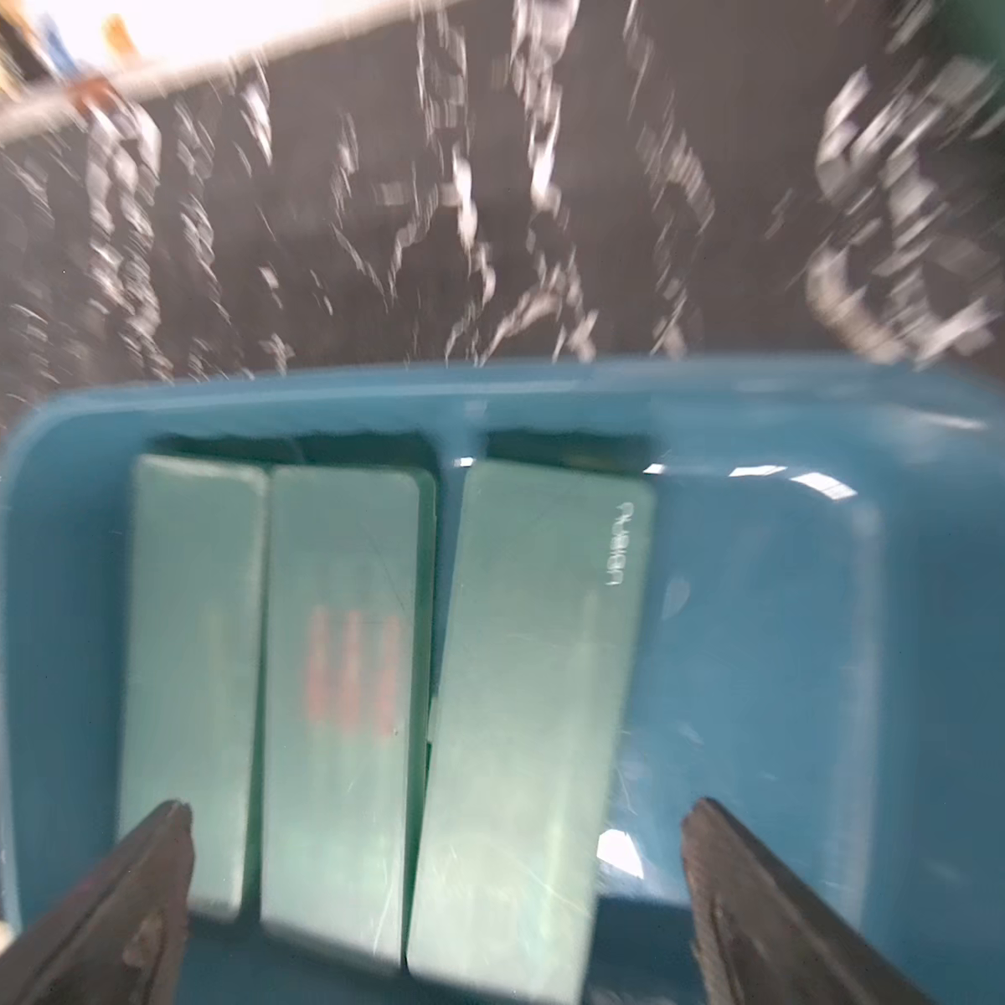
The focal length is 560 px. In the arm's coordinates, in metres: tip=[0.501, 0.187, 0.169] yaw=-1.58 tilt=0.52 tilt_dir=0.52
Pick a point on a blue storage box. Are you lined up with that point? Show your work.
Blue storage box: pixel (444, 383)
Where the gripper would land: (530, 651)
Gap right in the image ≈ -0.023 m
Gap up in the image ≈ 0.085 m
Image right, in the arm's axes = (cos(yaw), sin(yaw)) = (cos(-1.58), sin(-1.58)) = (-0.009, -1.000)
Image up, in the arm's axes = (-sin(yaw), cos(yaw)) = (1.000, -0.009)
Move = gap right × image right + gap up × image up = -0.023 × (-0.009, -1.000) + 0.085 × (1.000, -0.009) = (0.085, 0.022) m
New position = tip + move = (0.501, 0.187) + (0.085, 0.022) = (0.586, 0.209) m
Distance to move = √(0.085² + 0.022²) = 0.088 m
Lined up (within 0.02 m)? 0.088 ≥ 0.02, so no
